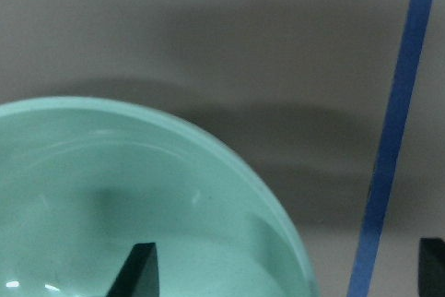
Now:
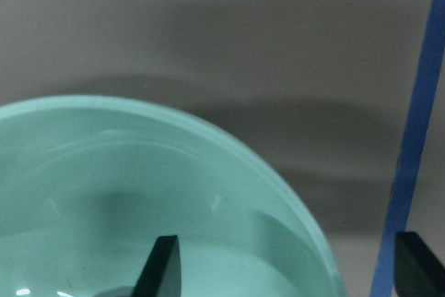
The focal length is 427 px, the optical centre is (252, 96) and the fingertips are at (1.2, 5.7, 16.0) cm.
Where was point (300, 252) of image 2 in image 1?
[280, 251]
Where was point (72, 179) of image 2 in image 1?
[63, 177]
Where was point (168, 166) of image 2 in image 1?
[155, 166]
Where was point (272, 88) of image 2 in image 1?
[257, 93]
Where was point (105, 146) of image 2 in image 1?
[96, 145]
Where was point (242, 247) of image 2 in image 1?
[226, 244]
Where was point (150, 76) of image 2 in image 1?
[140, 79]
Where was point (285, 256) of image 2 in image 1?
[266, 254]
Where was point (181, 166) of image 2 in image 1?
[168, 166]
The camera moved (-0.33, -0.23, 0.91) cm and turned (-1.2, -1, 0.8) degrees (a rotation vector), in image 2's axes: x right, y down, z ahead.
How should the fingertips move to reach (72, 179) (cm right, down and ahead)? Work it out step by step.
Same point in image 1: (63, 177)
Lens distortion: small
Without the rotation = (63, 177) rotated by (1.2, 1, -0.8) degrees = (74, 170)
Shift in y = 170 − 179 = -9 px, too small to triangulate
Depth ≈ 17.3 cm
Right of the camera = (x − centre x) × depth ÷ focal length = (72 − 252) × 17.3 ÷ 427 = -7.3 cm
Down from the camera = (y − centre y) × depth ÷ focal length = (179 − 96) × 17.3 ÷ 427 = 3.4 cm
From the fingertips = (right, down, depth) − fingertips = (-7.3, 3.4, 17.3) − (1.2, 5.7, 16.0) = (-8.5, -2.3, 1.3) cm
Between the fingers? no
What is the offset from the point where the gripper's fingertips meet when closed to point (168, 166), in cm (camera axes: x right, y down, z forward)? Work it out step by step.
Same point in image 1: (155, 166)
Lens distortion: small
Without the rotation = (155, 166) rotated by (1.2, 1, -0.8) degrees = (164, 158)
Shift in y = 158 − 166 = -8 px, too small to triangulate
Depth ≈ 17.7 cm
Right of the camera = (x − centre x) × depth ÷ focal length = (168 − 252) × 17.7 ÷ 427 = -3.5 cm
Down from the camera = (y − centre y) × depth ÷ focal length = (166 − 96) × 17.7 ÷ 427 = 2.9 cm
From the fingertips = (right, down, depth) − fingertips = (-3.5, 2.9, 17.7) − (1.2, 5.7, 16.0) = (-4.7, -2.8, 1.7) cm
Between the fingers? no
